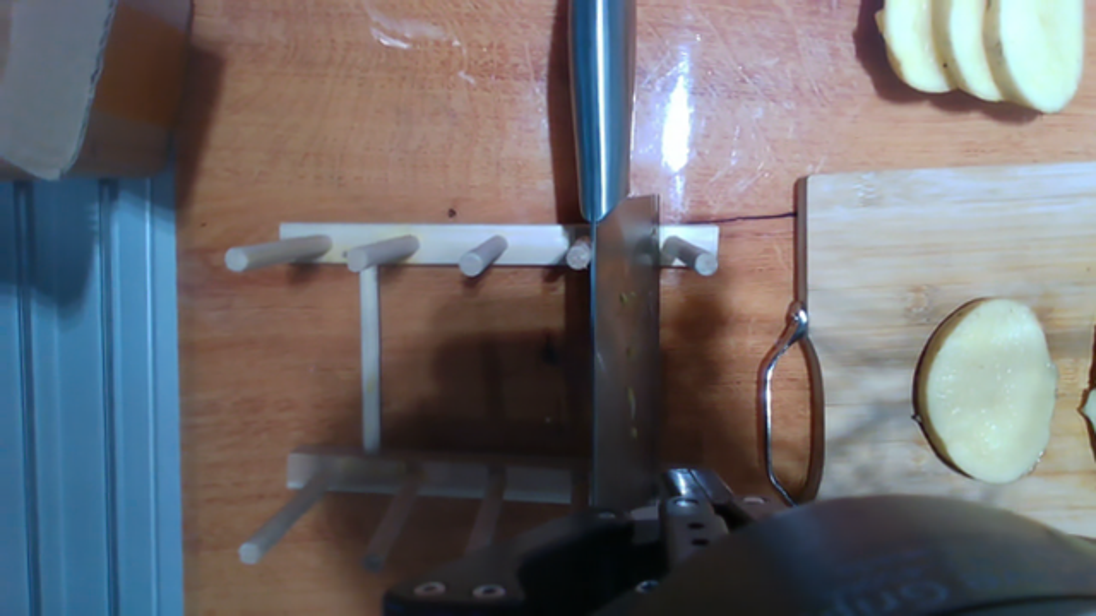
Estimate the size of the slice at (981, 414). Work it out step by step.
True size ≈ 8.3 cm
Edges: (971, 477), (1001, 300)
Size in pixels = √((1001 − 971)² + (477 − 300)²) = 180 px
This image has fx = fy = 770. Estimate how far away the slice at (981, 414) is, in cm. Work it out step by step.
Distance from the camera = focal length × true size ÷ size in pixels = 770 × 8.3 ÷ 180 = 35.5 cm
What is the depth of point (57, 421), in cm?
40.5
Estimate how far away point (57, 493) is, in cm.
40.9
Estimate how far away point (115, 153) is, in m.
0.343
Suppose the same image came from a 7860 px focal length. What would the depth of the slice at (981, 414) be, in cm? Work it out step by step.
Distance from the camera = focal length × true size ÷ size in pixels = 7860 × 8.3 ÷ 180 = 362.4 cm
